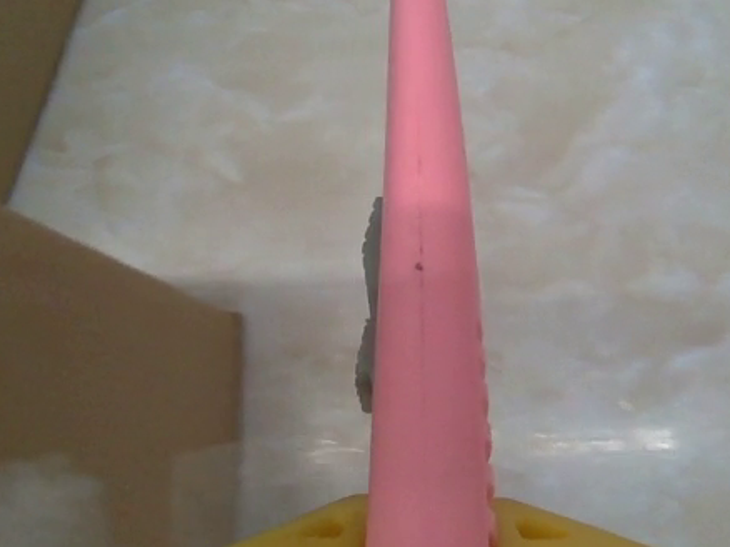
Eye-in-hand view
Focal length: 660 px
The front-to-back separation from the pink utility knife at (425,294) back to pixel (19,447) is 3 cm.
